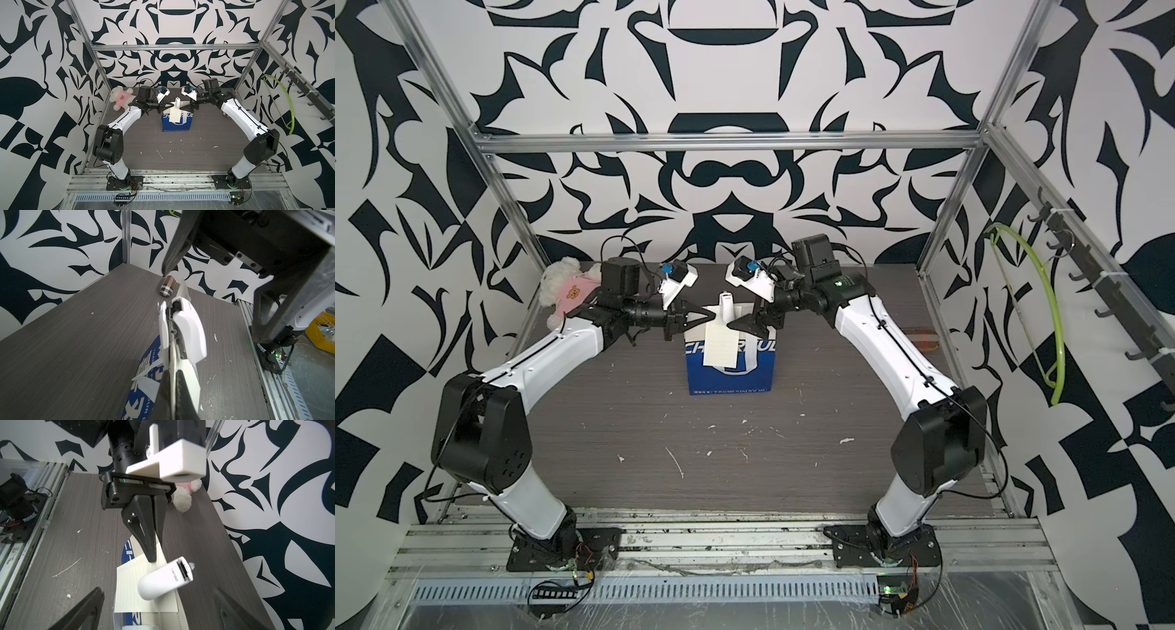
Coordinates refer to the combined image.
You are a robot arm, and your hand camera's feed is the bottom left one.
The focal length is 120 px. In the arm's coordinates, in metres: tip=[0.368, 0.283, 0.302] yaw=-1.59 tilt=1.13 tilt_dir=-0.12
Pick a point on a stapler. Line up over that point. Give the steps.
Stapler: pixel (162, 582)
Going straight down, the gripper lands at: (160, 596)
Error right in the picture ≈ 0.001 m
Error up in the picture ≈ 0.009 m
Picture right, in the arm's axes = (cos(yaw), sin(yaw)) = (cos(-1.59), sin(-1.59)) = (-0.019, -1.000)
Picture up, in the arm's axes = (-sin(yaw), cos(yaw)) = (1.000, -0.019)
Move = error right × picture right + error up × picture up = 0.001 × (-0.019, -1.000) + 0.009 × (1.000, -0.019) = (0.009, -0.001) m
Goal = tip + move = (0.368, 0.283) + (0.009, -0.001) = (0.377, 0.282) m
Length of the move = √(0.009² + (-0.001)²) = 0.009 m
Lined up before moving (within 0.02 m)? 0.009 < 0.02, so yes
